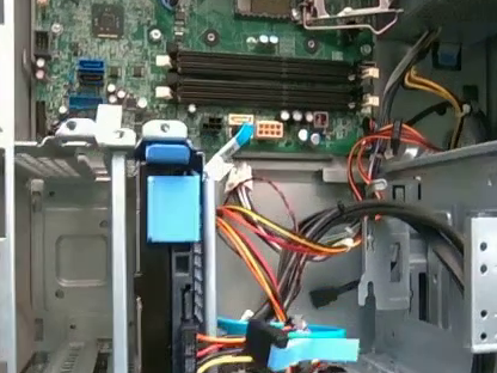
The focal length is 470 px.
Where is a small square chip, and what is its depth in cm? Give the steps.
Pixel: (106, 16)
Endpoints: (108, 4), (108, 37)
Size in pixels = 37 - 4 = 33 px
True size ≈ 2.3 cm
Distance from the camera = focal length * true size / size in pixels = 470 * 2.3 / 33 = 32.8 cm
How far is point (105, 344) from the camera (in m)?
0.32
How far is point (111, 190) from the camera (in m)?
0.19
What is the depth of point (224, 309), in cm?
34.9
